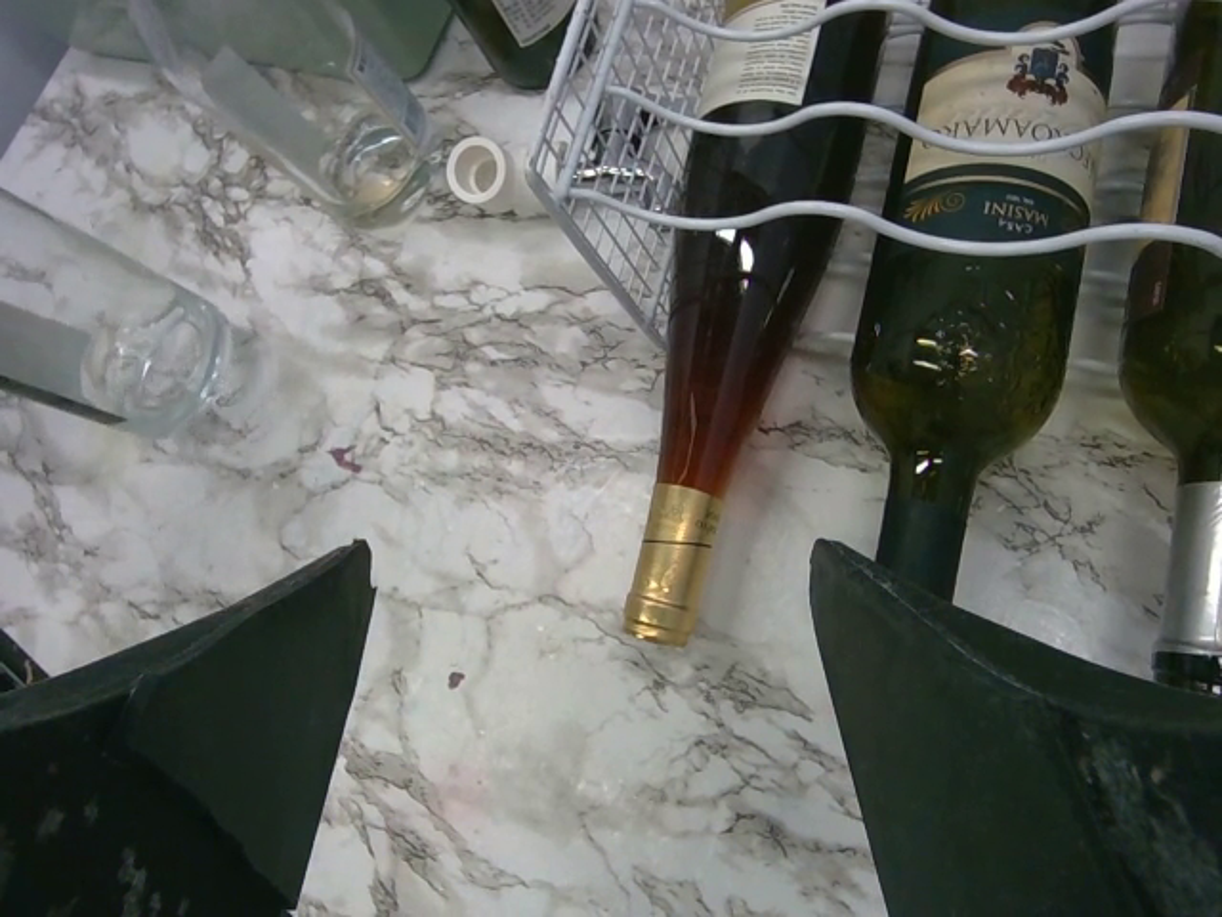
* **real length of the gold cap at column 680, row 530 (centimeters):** 6.2
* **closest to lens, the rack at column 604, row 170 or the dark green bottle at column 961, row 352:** dark green bottle
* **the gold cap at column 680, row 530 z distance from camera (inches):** 11.8
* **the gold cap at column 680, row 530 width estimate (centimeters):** 2.8
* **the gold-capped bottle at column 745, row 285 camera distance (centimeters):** 30.0
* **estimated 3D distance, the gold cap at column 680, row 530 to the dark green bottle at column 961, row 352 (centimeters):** 12.1
